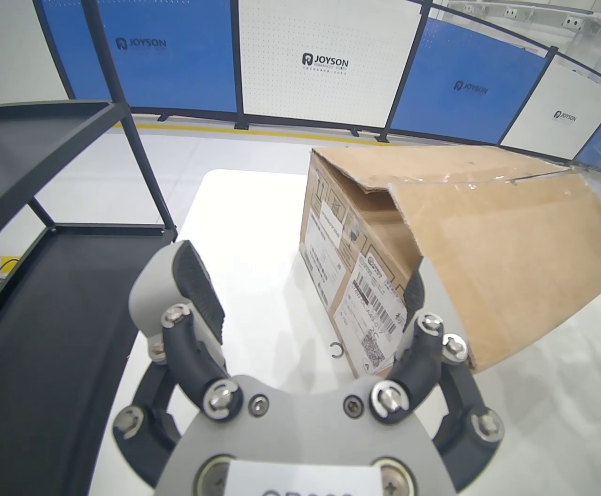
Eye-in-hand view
Input: Estimate the distance between the camera and the brown cardboard box located at 493,244. (Unit: metres) A rough figure will do.
Output: about 0.15m
Input: Is distance camera to the spot at pixel 128,204 smaller than 2.3m?
Output: yep
Input: Along the viewing direction, how far away is the small metal C-shaped clip located at 336,348? (Unit: metres) A rough figure will do.
Output: about 0.27m
Input: Guess how far the spot at pixel 227,60 is from the lens. (Unit: metres) A rough figure will do.
Output: about 1.79m
